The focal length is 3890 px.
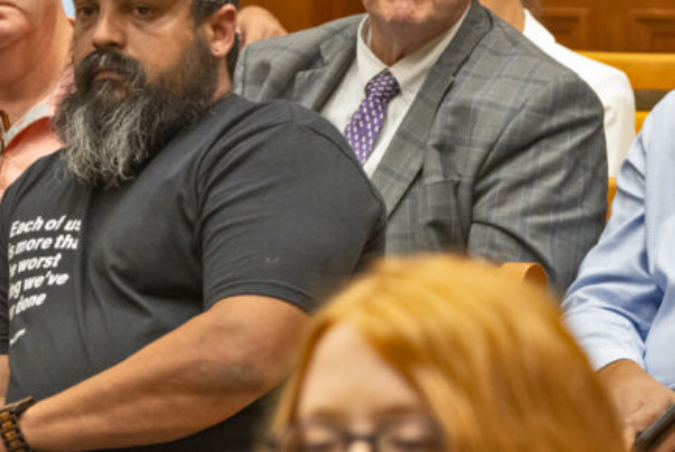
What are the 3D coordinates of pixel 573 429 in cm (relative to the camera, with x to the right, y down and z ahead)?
(12, 11, 201)

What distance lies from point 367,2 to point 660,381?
1.31m

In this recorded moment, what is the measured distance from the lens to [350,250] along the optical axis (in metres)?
4.68

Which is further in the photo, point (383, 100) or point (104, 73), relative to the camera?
point (383, 100)

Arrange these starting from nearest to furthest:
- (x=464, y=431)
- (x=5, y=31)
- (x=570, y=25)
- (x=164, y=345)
(x=464, y=431) → (x=164, y=345) → (x=5, y=31) → (x=570, y=25)

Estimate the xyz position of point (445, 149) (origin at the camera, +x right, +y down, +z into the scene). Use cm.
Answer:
(17, -12, 596)

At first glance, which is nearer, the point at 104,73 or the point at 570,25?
the point at 104,73

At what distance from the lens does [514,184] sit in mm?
5836

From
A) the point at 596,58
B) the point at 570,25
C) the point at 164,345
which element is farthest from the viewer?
the point at 570,25

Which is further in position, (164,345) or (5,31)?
(5,31)

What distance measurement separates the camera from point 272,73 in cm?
671

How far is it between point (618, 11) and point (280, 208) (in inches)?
240

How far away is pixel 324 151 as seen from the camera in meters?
4.87

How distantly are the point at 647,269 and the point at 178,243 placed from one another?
3.58 ft

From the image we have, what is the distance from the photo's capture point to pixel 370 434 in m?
1.99

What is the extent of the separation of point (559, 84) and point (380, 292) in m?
3.92

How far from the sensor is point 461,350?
6.46 feet

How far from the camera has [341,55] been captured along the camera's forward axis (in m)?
6.62

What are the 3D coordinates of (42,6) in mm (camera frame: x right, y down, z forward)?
(-523, -389, 6898)

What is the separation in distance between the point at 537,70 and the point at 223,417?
1591 mm

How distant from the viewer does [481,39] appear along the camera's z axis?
631 centimetres

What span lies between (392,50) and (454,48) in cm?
21

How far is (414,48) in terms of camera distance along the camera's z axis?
6.44 m
